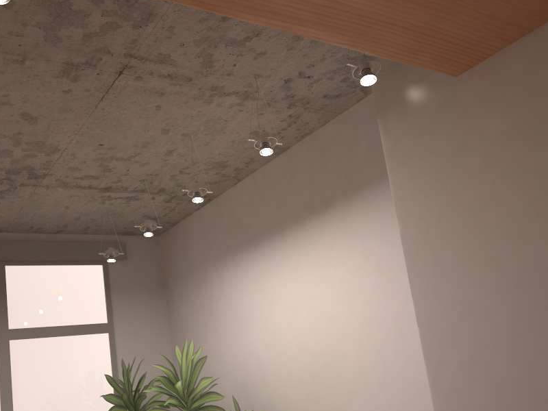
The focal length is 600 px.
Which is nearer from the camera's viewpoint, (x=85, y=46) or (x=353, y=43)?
(x=353, y=43)

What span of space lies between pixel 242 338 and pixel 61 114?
2.43 metres

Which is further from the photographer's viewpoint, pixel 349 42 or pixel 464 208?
pixel 464 208

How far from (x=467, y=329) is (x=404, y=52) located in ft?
3.63

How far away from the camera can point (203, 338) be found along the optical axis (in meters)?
5.61

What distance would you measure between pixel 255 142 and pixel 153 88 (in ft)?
2.19

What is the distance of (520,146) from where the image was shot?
2.28m

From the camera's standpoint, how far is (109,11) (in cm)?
278

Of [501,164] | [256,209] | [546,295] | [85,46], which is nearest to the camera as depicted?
[546,295]

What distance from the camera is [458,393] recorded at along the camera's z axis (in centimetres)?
242

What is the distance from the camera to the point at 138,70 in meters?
3.29

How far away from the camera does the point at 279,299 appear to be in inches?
184

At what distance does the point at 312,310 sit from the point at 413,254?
5.85ft

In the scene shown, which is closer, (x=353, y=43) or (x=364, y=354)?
(x=353, y=43)

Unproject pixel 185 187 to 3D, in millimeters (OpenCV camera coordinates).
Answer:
(-746, -151, 5143)

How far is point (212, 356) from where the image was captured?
5473 millimetres

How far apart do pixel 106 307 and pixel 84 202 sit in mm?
1296

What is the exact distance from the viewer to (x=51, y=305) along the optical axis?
18.4 feet

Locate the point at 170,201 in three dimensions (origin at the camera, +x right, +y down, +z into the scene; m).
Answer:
(-0.93, -0.03, 5.45)

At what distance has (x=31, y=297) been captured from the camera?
18.2 feet

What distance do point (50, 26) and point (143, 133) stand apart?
127 centimetres

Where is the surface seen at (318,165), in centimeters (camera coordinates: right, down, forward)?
(32, -28, 436)

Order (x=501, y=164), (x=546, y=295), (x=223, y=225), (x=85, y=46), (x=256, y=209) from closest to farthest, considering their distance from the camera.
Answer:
1. (x=546, y=295)
2. (x=501, y=164)
3. (x=85, y=46)
4. (x=256, y=209)
5. (x=223, y=225)
